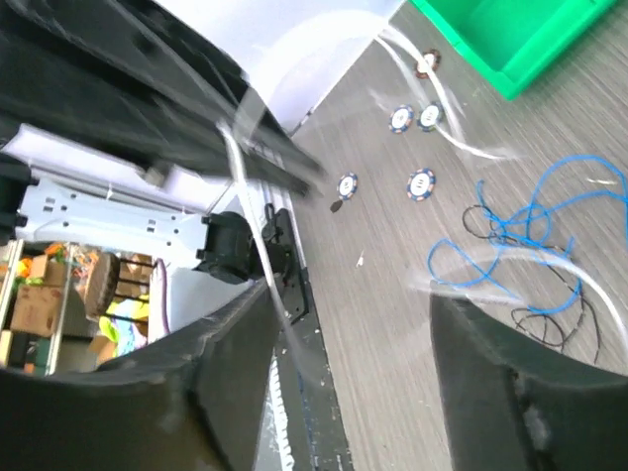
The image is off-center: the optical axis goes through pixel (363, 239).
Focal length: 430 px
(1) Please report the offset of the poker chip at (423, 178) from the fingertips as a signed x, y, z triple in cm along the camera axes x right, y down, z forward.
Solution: (7.5, -8.9, 36.2)
